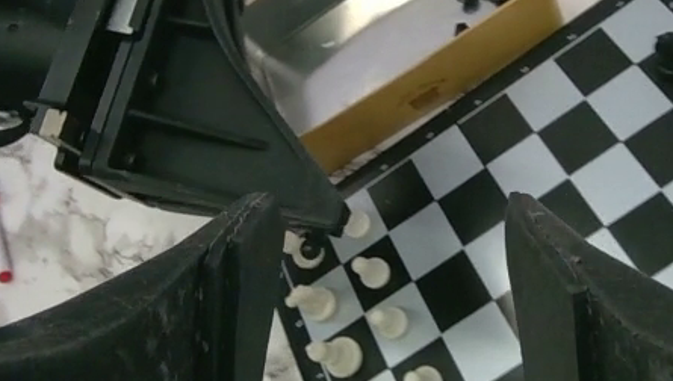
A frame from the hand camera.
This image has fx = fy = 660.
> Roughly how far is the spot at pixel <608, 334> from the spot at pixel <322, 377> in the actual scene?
It's about 29.6 cm.
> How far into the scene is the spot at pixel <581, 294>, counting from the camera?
About 8.5 cm.
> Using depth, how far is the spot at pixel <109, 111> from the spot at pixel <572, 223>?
approx 21.4 cm
